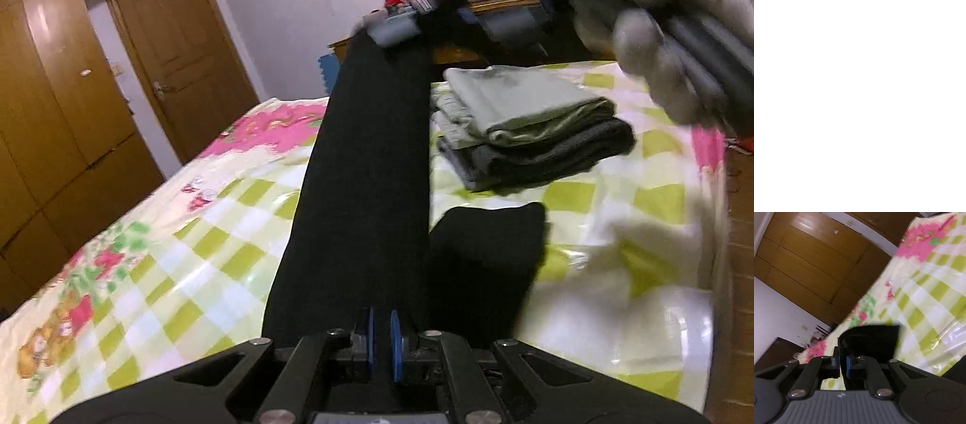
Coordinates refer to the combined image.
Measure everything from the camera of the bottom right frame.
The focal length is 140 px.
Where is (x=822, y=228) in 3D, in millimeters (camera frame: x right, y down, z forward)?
(-579, -1491, 2065)

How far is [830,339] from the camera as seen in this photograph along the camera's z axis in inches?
58.37

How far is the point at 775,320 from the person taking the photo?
6.861 feet

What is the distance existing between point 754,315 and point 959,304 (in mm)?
2446

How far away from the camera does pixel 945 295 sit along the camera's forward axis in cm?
35.4

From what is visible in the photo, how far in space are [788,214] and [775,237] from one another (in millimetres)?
517

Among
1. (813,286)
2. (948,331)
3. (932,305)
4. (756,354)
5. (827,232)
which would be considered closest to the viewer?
(948,331)

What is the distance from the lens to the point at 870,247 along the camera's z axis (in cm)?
213.3

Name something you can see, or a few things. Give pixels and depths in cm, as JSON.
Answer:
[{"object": "wooden wardrobe", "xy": [811, 251], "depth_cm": 222.4}]

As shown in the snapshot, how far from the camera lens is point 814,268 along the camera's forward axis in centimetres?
233.1

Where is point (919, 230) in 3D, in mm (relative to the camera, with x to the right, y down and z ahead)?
(411, -562, 787)

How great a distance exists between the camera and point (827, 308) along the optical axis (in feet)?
8.56

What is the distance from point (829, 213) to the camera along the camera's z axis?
2.36m

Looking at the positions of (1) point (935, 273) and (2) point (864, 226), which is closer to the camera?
(1) point (935, 273)

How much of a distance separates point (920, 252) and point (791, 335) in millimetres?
2043

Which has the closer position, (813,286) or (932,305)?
(932,305)

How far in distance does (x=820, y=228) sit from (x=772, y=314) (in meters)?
1.66

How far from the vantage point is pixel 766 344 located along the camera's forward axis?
1661 millimetres
